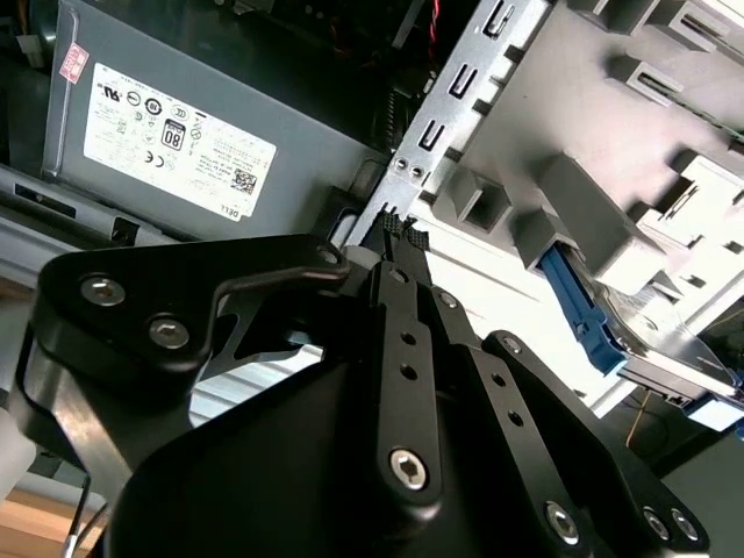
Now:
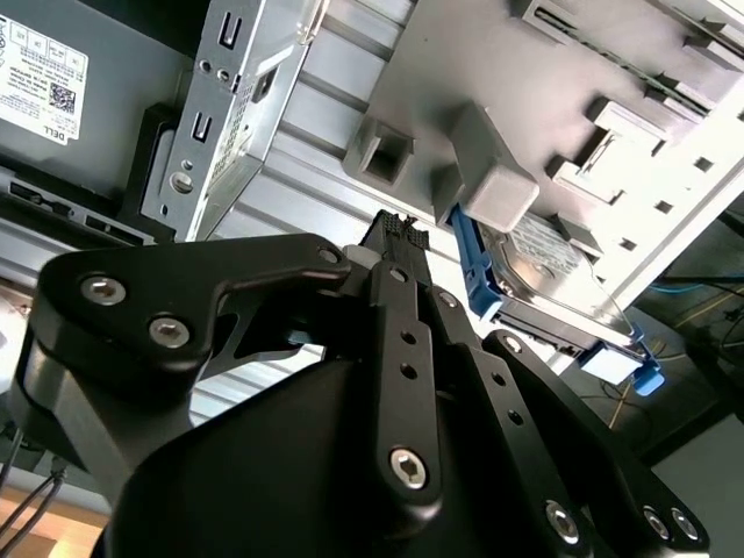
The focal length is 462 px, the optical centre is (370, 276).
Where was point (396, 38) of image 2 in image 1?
[496, 95]
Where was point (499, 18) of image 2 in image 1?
[596, 78]
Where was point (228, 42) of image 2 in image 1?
[427, 144]
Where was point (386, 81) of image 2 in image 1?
[482, 134]
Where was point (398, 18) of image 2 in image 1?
[499, 76]
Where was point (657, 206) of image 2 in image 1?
[727, 246]
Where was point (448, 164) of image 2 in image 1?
[534, 210]
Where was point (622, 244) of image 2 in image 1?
[691, 281]
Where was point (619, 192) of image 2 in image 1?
[697, 237]
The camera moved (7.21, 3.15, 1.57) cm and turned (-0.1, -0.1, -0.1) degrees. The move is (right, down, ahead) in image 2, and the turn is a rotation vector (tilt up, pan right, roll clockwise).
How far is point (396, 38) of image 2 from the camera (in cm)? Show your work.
Match in image 1: (496, 95)
Lens distortion: small
Corrected for the turn = (496, 95) rotated by (0.1, 0.1, 0.1) degrees = (497, 94)
Shift in x = 497 - 396 = 101 px
Pixels from centre = 497 - 370 = 127 px
Depth = (focal length × move right - pixels from centre × move ahead) / shift = (462 × 7.21 - 127 × 1.57) / 101 = (3331.02 - 199.39) / 101 = 3131.63 / 101 = 31.0 cm
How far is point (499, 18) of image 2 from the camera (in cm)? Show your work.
Match in image 1: (596, 78)
Lens distortion: small
Corrected for the turn = (596, 78) rotated by (0.1, 0.1, 0.1) degrees = (598, 77)
Shift in x = 598 - 499 = 99 px
Pixels from centre = 598 - 370 = 228 px
Depth = (focal length × move right - pixels from centre × move ahead) / shift = (462 × 7.21 - 228 × 1.57) / 99 = (3331.02 - 357.96) / 99 = 2973.06 / 99 = 30.0 cm
